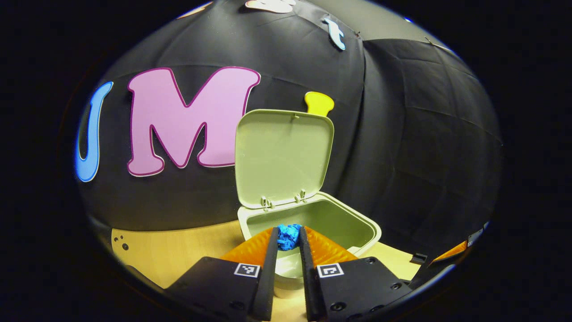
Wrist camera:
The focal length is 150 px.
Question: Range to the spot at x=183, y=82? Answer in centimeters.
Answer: 20.0 cm

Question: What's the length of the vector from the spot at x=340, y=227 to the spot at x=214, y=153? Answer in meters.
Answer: 0.346 m

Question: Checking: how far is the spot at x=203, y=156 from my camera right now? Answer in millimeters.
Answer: 305 mm

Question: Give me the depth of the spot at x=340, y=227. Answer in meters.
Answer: 0.259 m

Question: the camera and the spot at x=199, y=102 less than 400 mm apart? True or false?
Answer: true

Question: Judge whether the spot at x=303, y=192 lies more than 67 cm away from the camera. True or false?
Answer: false

